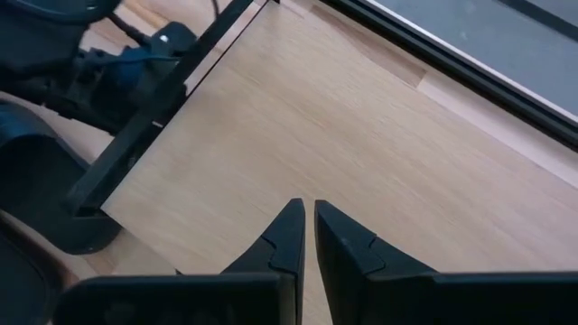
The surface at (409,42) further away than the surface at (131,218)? Yes
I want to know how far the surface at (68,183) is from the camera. 12.8 inches
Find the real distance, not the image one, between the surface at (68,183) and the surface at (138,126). 7.9 inches
